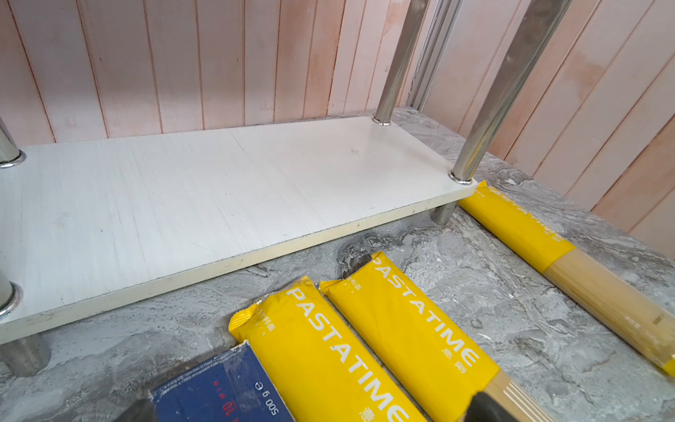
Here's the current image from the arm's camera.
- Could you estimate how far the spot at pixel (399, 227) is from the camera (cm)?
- around 43.1 centimeters
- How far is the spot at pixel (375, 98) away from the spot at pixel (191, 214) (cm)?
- around 63.0 centimeters
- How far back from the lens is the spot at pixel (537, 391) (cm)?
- around 29.1 centimeters
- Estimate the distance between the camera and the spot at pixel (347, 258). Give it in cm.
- around 36.4 centimeters
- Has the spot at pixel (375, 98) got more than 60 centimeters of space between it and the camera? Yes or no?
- yes
